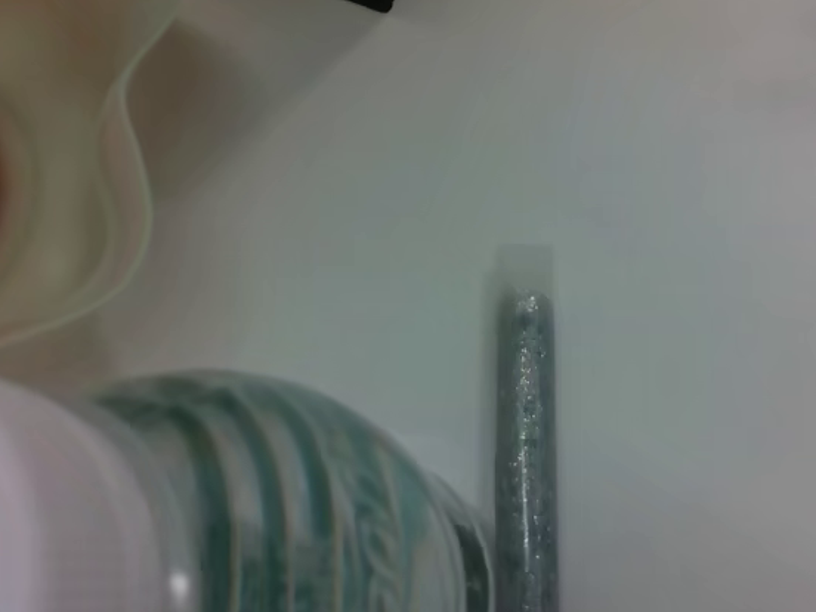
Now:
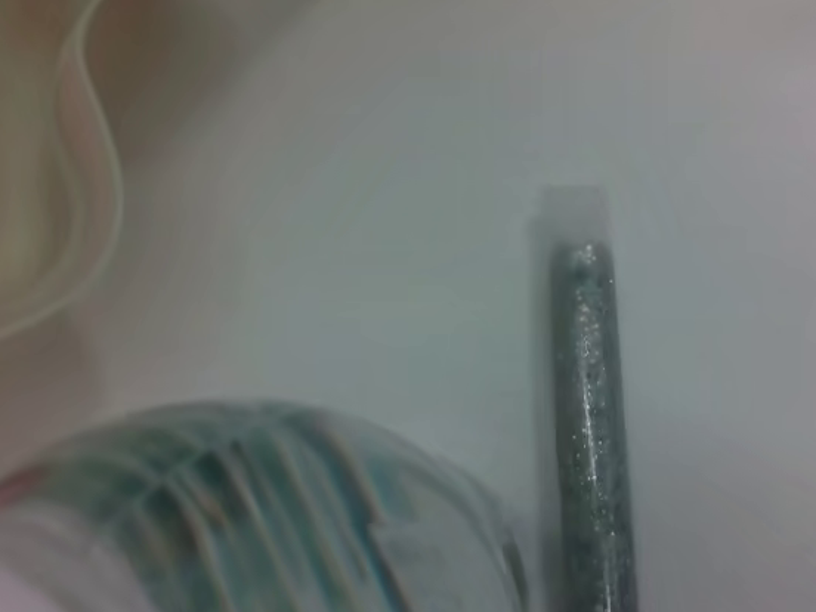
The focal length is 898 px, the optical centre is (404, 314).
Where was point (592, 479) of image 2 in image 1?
[523, 502]
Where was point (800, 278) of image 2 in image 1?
[715, 333]
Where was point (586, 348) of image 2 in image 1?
[524, 386]
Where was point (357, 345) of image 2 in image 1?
[325, 375]
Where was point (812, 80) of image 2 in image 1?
[733, 162]
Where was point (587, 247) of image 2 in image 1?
[531, 298]
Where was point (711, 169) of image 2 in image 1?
[642, 235]
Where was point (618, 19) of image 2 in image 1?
[569, 103]
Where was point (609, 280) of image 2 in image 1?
[549, 327]
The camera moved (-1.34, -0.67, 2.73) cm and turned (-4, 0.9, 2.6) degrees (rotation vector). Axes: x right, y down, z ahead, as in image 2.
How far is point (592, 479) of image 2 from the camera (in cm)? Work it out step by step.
Same point in image 1: (523, 502)
Lens distortion: small
Without the rotation = (523, 502) rotated by (4, -0.9, -2.6) degrees = (514, 432)
Disparity in x = 514 − 592 = -78 px
Pixels from centre = 514 − 404 = 110 px
Depth = (focal length × move right − pixels from centre × move ahead) ÷ disparity = (898 × (-1.34) − 110 × 2.73) ÷ (-78) = (-1203.32 − 300.3) ÷ (-78) = -1503.62 ÷ (-78) = 19.3 cm
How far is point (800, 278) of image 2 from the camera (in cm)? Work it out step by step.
Same point in image 1: (715, 333)
Lens distortion: small
Without the rotation = (715, 333) rotated by (4, -0.9, -2.6) degrees = (699, 257)
Disparity in x = 699 − 800 = -101 px
Pixels from centre = 699 − 404 = 295 px
Depth = (focal length × move right − pixels from centre × move ahead) ÷ disparity = (898 × (-1.34) − 295 × 2.73) ÷ (-101) = (-1203.32 − 805.35) ÷ (-101) = -2008.67 ÷ (-101) = 19.9 cm
